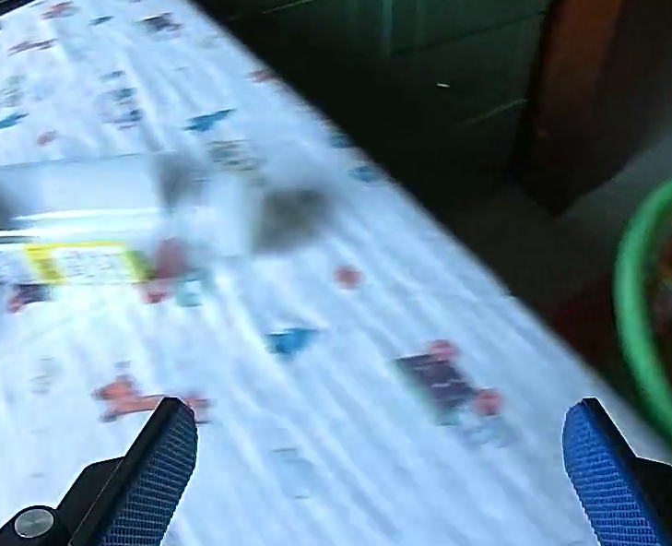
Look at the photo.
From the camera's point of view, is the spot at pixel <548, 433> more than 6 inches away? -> Yes.
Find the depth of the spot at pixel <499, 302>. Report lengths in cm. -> 25.4
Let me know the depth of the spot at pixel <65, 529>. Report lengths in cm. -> 7.6
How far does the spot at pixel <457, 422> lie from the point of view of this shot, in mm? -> 219
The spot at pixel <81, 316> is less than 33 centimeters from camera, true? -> Yes.
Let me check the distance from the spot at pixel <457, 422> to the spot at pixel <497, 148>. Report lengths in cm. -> 109.9
